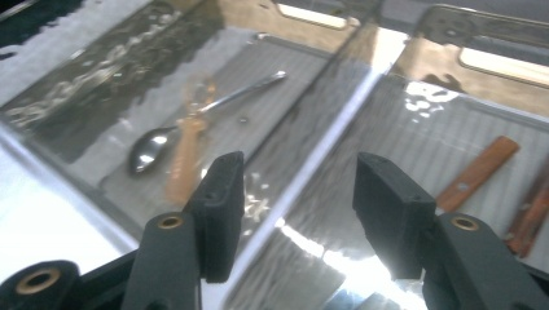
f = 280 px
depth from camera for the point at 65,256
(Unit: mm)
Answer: Approximately 221 mm.
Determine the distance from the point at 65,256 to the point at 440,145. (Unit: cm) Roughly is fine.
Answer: Approximately 32 cm.
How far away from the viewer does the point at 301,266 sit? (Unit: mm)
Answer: Approximately 191 mm.
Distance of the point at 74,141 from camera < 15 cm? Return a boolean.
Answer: False
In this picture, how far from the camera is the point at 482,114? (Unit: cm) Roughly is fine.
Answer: Approximately 24 cm.
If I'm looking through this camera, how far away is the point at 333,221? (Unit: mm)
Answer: Approximately 207 mm.
